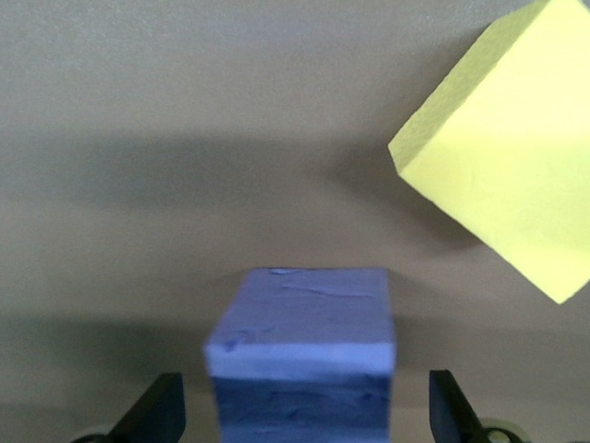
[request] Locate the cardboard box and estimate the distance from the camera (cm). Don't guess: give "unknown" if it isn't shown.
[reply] unknown
[request] Point to a purple cube. Don't guess: give "unknown" if it isn't shown.
[reply] [301, 386]
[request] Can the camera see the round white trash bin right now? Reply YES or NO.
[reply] NO
